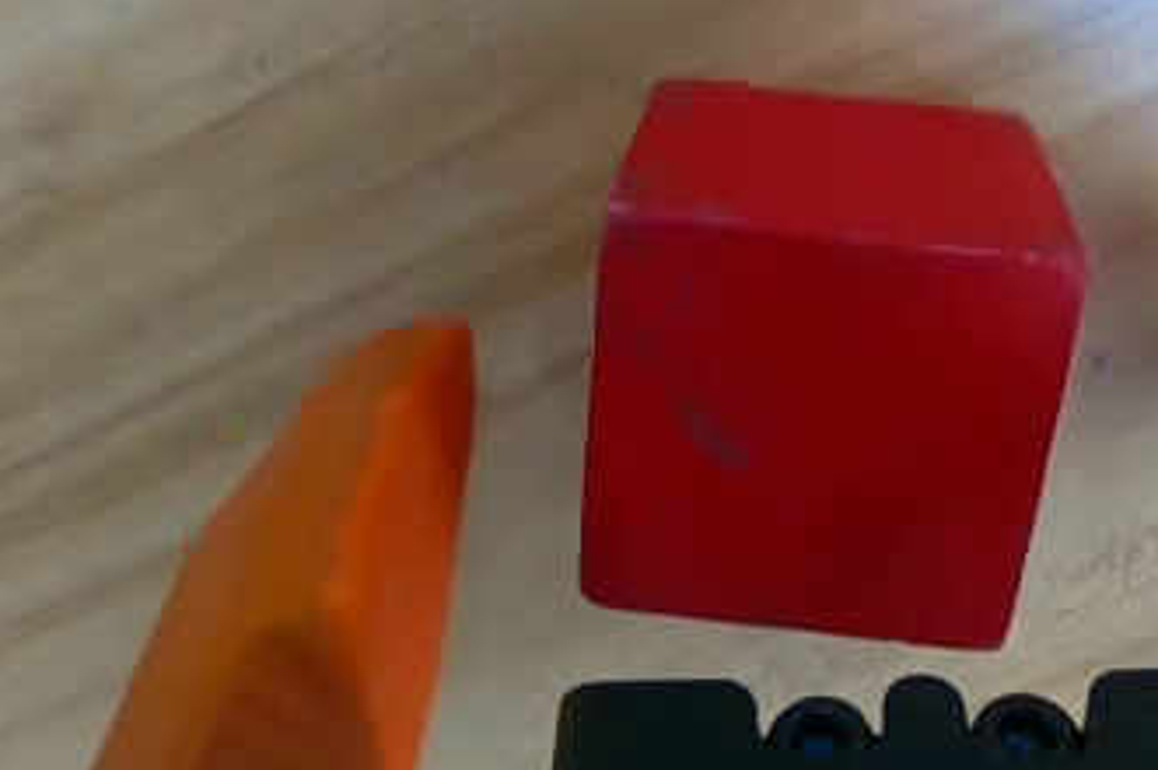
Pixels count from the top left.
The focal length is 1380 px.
width of the red cube seen at (x=827, y=358)?
=> 3.9cm
Please report the distance between the lens and the red cube seen at (x=827, y=358).
=> The depth is 11.5cm.
